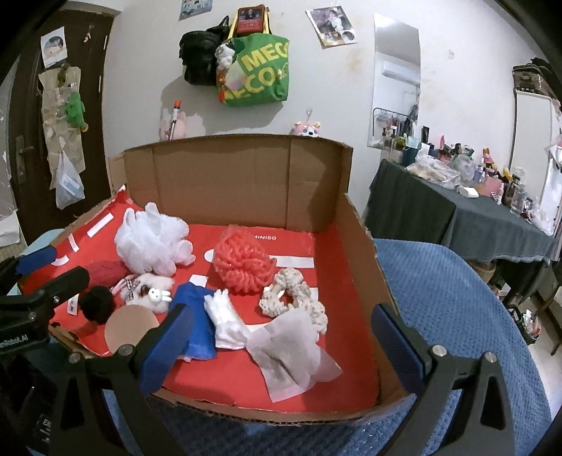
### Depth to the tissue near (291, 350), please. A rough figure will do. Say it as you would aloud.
Fourteen centimetres.

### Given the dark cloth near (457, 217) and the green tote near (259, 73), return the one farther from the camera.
The green tote.

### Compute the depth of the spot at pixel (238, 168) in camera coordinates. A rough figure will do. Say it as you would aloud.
Twenty-eight centimetres.

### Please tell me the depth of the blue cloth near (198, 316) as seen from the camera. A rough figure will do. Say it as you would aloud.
Sixteen centimetres.

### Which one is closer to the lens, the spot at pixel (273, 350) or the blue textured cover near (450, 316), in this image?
The spot at pixel (273, 350).

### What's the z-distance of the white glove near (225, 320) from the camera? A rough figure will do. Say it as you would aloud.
Sixteen centimetres.

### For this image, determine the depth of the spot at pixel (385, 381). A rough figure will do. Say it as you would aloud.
Eleven centimetres.

